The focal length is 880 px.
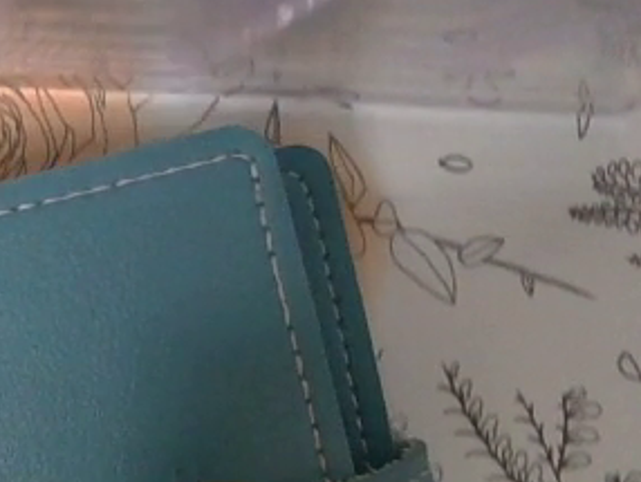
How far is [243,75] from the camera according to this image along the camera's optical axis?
120mm

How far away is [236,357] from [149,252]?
1.6cm

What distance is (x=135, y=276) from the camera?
99 mm

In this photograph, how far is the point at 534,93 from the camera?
126mm

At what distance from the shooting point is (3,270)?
0.097m

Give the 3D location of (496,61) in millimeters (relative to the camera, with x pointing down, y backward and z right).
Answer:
(-23, -114, 22)

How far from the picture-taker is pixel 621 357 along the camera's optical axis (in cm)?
12.8

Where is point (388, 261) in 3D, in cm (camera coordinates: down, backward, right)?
(0.3, -12.4, 0.9)

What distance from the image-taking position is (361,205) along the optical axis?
0.406ft

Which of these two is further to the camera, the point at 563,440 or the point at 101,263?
the point at 563,440

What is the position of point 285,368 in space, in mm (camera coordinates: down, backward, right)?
(15, -101, -4)

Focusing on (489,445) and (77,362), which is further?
(489,445)

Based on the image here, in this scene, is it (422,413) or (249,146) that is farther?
(422,413)

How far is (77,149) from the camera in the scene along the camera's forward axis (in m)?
0.119

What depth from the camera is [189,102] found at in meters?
0.121

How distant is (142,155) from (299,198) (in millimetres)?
23

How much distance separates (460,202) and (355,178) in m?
0.015

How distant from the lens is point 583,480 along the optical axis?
5.01 inches

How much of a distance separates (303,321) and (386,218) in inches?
1.08

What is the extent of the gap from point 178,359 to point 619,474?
6.5 centimetres
